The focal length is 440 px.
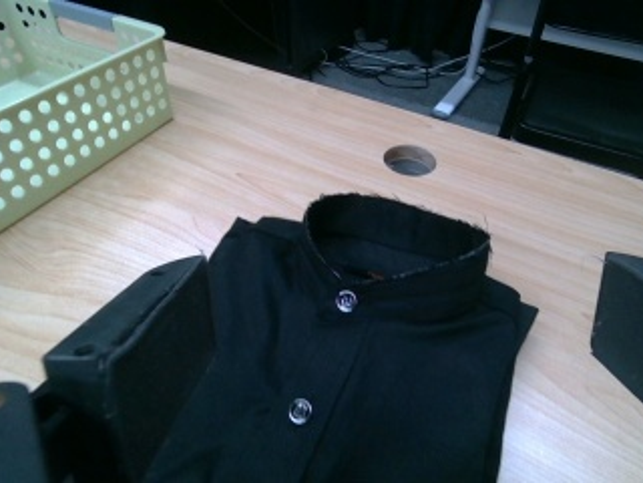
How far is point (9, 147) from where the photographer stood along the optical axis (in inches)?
12.60

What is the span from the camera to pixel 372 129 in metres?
0.44

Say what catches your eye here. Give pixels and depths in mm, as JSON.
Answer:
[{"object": "shirt", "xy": [376, 371], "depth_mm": 226}]

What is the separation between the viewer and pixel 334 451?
0.665ft

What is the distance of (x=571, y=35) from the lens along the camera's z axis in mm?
1608

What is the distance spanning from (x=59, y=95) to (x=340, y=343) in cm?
27.8

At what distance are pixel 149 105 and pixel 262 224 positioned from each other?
0.19m

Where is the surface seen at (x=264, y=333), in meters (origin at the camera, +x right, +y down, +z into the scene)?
(-0.032, 0.052, 0.251)

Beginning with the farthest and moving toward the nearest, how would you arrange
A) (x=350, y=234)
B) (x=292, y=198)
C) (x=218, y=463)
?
(x=292, y=198) > (x=350, y=234) > (x=218, y=463)

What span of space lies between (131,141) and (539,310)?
1.219ft

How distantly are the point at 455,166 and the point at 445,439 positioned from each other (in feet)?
0.87

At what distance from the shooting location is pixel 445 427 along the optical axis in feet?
0.68

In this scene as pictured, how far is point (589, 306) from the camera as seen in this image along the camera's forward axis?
0.29m

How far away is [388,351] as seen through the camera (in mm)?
232

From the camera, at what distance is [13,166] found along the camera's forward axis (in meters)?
0.33

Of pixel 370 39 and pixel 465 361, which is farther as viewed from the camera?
pixel 370 39

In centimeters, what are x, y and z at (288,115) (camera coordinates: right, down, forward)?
(-3.3, -13.1, 46.0)

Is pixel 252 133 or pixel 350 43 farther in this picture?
pixel 350 43
